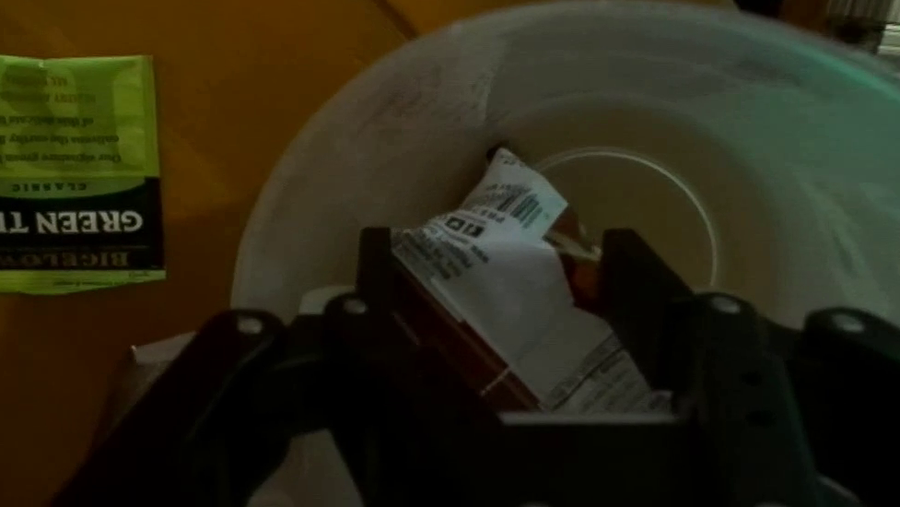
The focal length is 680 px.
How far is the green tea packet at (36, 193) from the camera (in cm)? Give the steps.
Real size: about 7.5 cm
Edges: (29, 58), (43, 295)
Apparent size = sqrt((43 - 29)^2 + (295 - 58)^2) = 237 px
Distance from the camera = focal length * real size / apparent size = 680 * 7.5 / 237 = 21.5 cm
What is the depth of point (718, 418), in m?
0.087
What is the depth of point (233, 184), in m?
0.215
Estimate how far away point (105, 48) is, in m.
0.197
